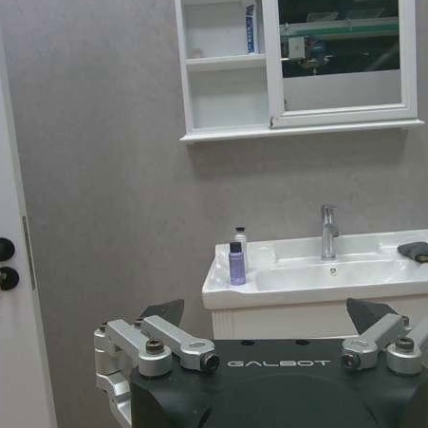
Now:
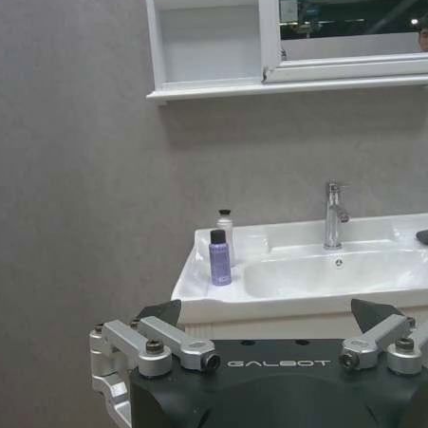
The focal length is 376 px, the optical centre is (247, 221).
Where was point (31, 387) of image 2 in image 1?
[77, 377]
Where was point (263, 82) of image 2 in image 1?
[270, 127]
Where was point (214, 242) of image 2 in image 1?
[232, 251]
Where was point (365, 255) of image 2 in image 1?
[355, 264]
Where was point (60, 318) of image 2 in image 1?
[103, 318]
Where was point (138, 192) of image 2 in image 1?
[170, 213]
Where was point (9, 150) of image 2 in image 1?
[68, 180]
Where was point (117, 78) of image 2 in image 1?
[155, 124]
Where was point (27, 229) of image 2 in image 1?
[80, 243]
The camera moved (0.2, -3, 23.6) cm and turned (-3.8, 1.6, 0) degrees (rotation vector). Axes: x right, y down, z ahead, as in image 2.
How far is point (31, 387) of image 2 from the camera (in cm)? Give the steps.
Match in image 1: (77, 377)
Lens distortion: small
Corrected for the turn = (77, 377) rotated by (3.8, -1.6, 0) degrees = (69, 350)
Disparity in x = 69 - 31 = 38 px
Pixels from centre = 69 - 247 = -178 px
Depth = (focal length * move right - pixels from centre * move ahead) / disparity = (376 * 0.2 - (-178) * 23.6) / 38 = (75.2 - (-4200.8)) / 38 = 4276 / 38 = 112.5 cm
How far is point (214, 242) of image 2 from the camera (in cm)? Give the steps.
Match in image 1: (232, 251)
Lens distortion: small
Corrected for the turn = (232, 251) rotated by (3.8, -1.6, 0) degrees = (222, 226)
Disparity in y = 226 - 242 = -16 px
Pixels from centre = 226 - 221 = 5 px
Depth = (focal length * move down - pixels from centre * move ahead) / disparity = (376 * (-3) - 5 * 23.6) / (-16) = (-1128 - 118) / (-16) = -1246 / (-16) = 77.9 cm
